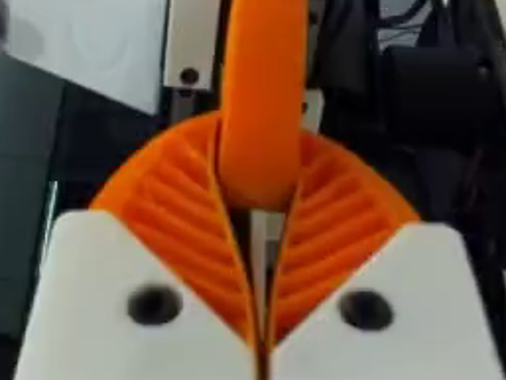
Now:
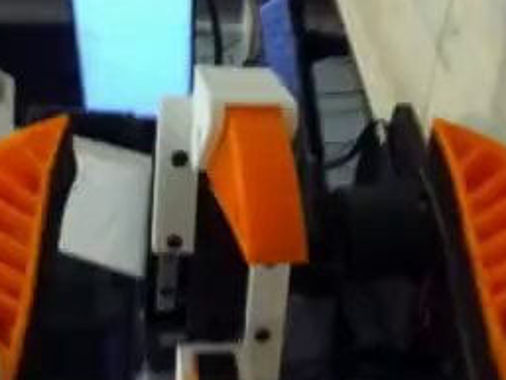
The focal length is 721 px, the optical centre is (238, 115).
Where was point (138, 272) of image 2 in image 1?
[151, 109]
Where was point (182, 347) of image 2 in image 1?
hidden
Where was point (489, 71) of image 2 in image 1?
out of view
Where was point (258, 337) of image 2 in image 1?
hidden
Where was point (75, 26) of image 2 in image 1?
out of view
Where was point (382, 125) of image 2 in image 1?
out of view
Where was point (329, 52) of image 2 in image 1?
out of view
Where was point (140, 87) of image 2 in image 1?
out of view
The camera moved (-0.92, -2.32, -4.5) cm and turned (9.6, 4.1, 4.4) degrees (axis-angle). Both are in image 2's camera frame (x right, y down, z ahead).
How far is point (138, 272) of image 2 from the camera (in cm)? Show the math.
In image 1: (151, 109)
Lens distortion: small
Without the rotation = (151, 109) rotated by (-9.6, -4.1, -4.4) degrees = (101, 240)
Parallax in x = 101 - 138 = -37 px
Pixels from centre = 101 - 238 = -137 px
Depth = (focal length * move right - pixels from centre * move ahead) / parallax = (721 * (-0.92) - (-137) * (-4.5)) / (-37) = (-663.32 - 616.5) / (-37) = -1279.82 / (-37) = 34.6 cm
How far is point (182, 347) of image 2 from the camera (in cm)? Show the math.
In image 1: hidden, so can't triangulate
Depth ~ 34.9 cm
